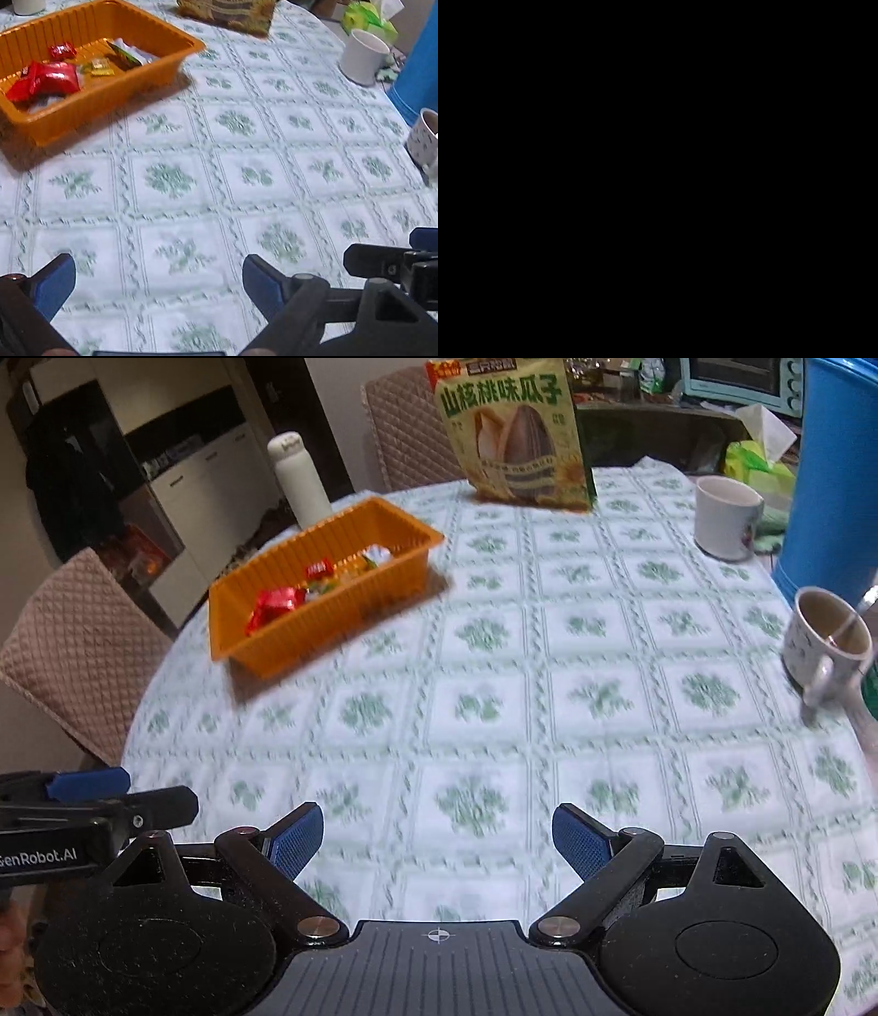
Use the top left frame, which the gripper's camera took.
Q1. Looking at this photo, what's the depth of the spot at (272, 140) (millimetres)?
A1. I'd estimate 434 mm.

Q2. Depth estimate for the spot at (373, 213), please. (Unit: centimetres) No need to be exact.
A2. 40 cm from the camera.

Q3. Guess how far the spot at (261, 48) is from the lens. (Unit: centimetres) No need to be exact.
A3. I'd say 60 cm.

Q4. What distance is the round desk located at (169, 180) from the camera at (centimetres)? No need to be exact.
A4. The depth is 36 cm.

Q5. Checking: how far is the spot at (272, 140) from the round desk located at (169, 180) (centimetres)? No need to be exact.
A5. Approximately 15 cm.

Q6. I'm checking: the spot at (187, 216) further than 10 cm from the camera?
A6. yep

